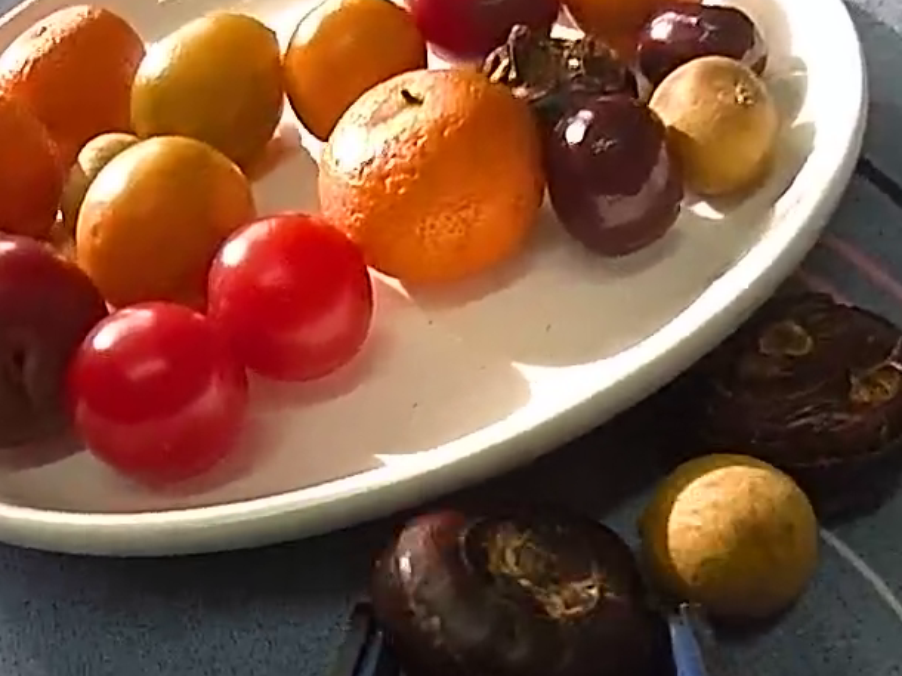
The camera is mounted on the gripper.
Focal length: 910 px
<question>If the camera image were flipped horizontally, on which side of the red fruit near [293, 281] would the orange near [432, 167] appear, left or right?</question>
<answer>Left</answer>
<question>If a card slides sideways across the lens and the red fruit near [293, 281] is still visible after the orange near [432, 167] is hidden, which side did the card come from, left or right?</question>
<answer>Right</answer>
